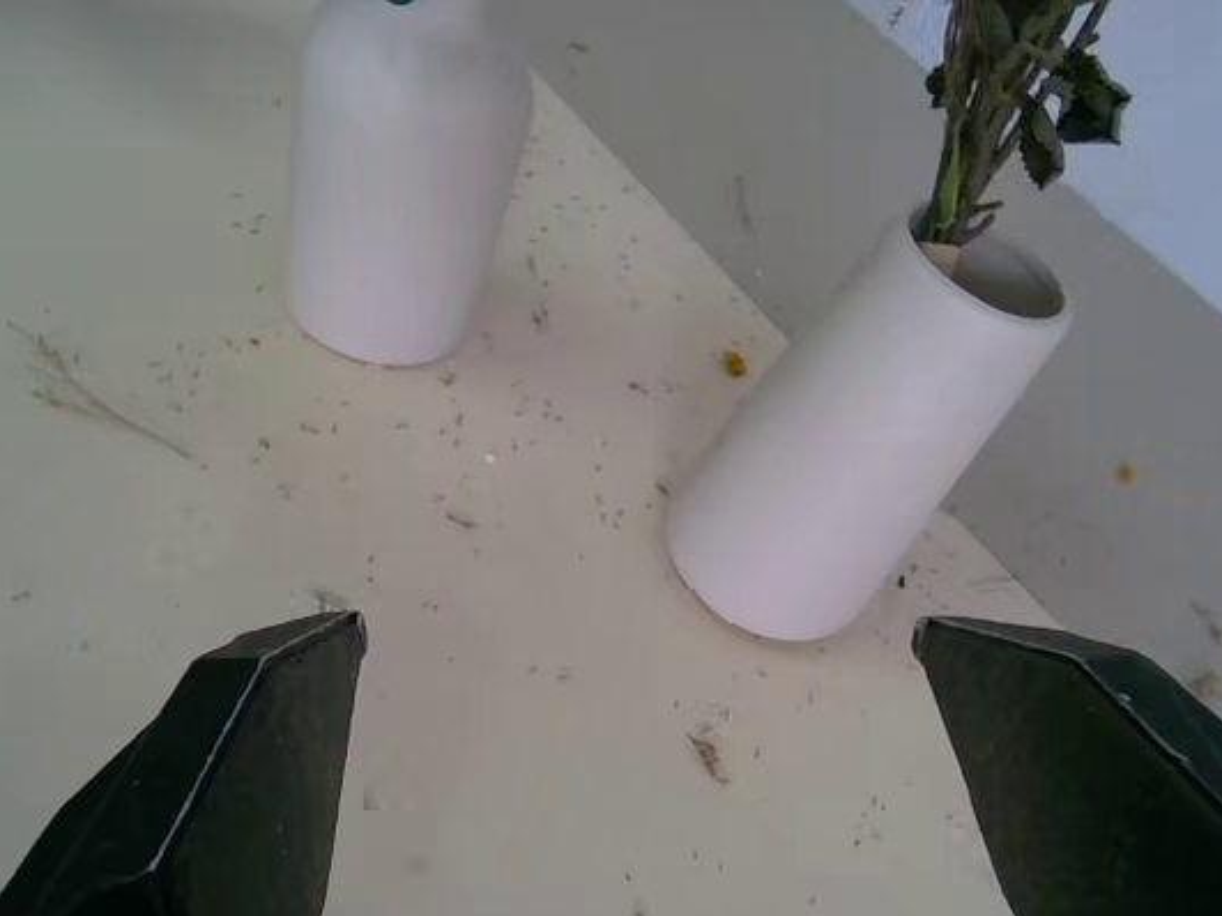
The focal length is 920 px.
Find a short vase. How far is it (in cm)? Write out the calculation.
Location: (403, 185)
Endpoints: (292, 170), (512, 190)
Size in pixels = sqrt((512 - 292)**2 + (190 - 170)**2) = 221 px
Actual size ~ 7.4 cm
Distance from the camera = focal length * actual size / size in pixels = 920 * 7.4 / 221 = 30.8 cm
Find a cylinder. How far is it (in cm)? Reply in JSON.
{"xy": [861, 436], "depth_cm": 26.2}
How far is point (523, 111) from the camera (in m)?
0.298
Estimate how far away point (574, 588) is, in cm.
31.5
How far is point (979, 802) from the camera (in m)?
0.092
